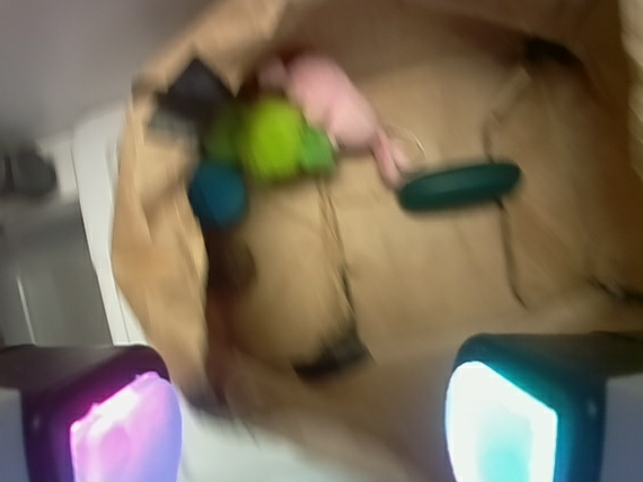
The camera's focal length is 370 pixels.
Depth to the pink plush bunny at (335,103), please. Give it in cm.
20.0 centimeters
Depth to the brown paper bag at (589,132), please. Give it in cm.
21.5 centimeters
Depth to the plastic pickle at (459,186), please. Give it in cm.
20.8 centimeters
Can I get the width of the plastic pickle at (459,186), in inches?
0.9 inches
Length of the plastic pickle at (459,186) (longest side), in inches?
2.7 inches
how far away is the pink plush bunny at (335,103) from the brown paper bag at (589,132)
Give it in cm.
15.9 centimeters
